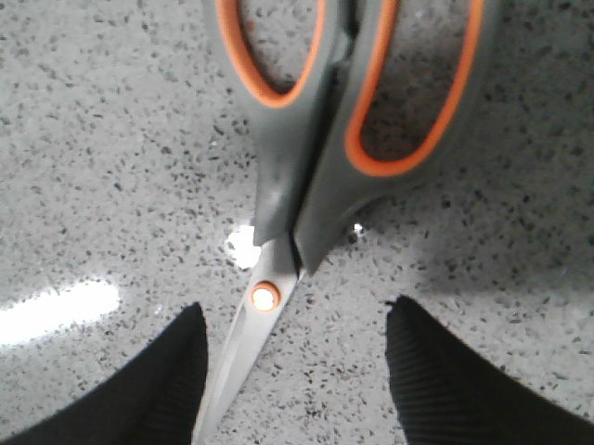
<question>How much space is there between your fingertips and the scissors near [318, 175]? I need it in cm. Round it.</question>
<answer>4</answer>
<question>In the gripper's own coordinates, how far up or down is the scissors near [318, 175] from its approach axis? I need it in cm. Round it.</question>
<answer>up by 4</answer>
